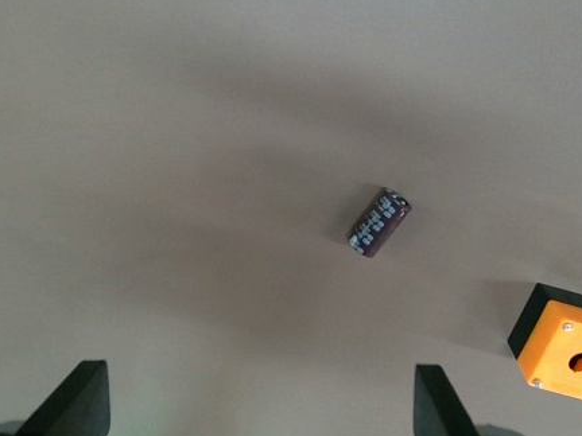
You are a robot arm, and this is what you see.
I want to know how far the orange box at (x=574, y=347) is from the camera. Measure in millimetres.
About 468 mm.

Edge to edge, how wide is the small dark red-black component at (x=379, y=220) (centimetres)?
About 3.2 cm.

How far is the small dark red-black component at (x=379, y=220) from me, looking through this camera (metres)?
About 0.472 m.

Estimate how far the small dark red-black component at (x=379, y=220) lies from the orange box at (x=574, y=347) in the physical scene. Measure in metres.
About 0.211 m.

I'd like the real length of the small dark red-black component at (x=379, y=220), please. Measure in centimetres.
About 6.4 cm.

